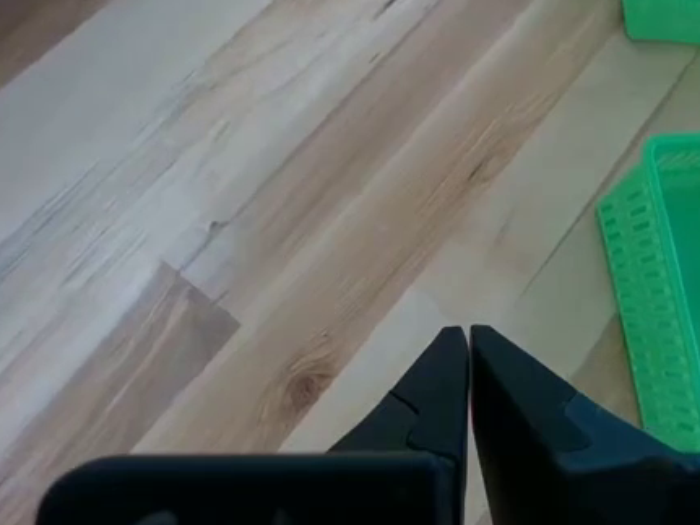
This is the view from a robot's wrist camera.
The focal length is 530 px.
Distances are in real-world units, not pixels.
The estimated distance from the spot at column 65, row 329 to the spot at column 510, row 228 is 190 millimetres.
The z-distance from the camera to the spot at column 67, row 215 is 219 millimetres.
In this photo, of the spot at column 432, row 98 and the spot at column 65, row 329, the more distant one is the spot at column 432, row 98.
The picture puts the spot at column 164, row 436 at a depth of 212 millimetres.
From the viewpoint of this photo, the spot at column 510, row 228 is 243 millimetres away.
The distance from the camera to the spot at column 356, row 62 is 245 millimetres.
